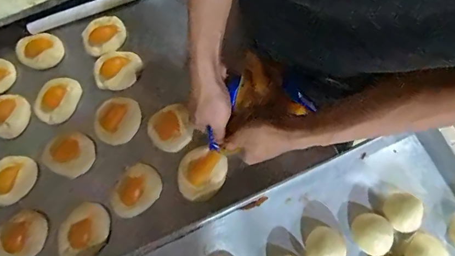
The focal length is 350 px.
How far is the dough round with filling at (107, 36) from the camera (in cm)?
61.6
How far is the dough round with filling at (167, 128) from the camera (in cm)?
56.3
